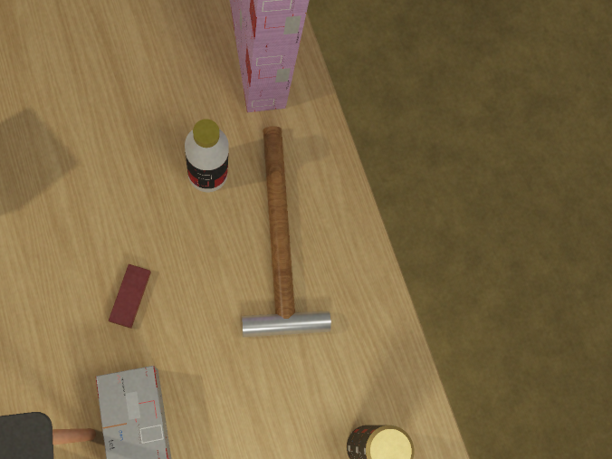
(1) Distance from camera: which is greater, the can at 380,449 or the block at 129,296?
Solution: block
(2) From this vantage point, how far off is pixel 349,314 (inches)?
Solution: 38.5
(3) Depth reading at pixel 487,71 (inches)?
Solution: 78.9
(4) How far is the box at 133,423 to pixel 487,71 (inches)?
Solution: 58.2
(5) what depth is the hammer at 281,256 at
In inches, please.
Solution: 37.8
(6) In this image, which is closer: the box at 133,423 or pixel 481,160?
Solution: box at 133,423
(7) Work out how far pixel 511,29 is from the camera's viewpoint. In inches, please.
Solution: 80.4
